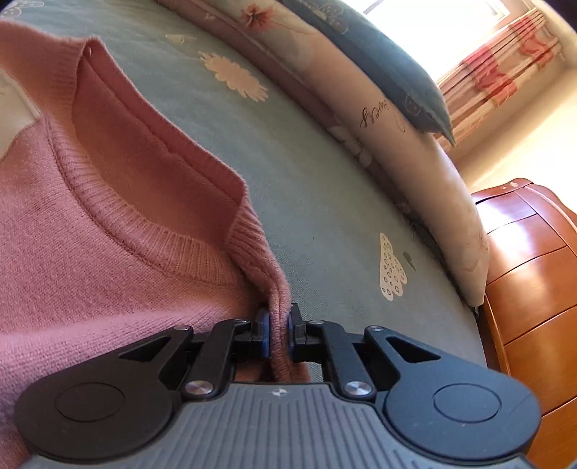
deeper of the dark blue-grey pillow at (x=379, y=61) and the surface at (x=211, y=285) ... the dark blue-grey pillow at (x=379, y=61)
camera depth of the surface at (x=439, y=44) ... 135.4 cm
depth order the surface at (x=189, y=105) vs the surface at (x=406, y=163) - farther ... the surface at (x=406, y=163)
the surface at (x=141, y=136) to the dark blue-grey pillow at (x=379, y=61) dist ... 56.8 cm
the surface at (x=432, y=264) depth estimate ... 53.5 cm
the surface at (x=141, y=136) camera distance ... 13.1 cm
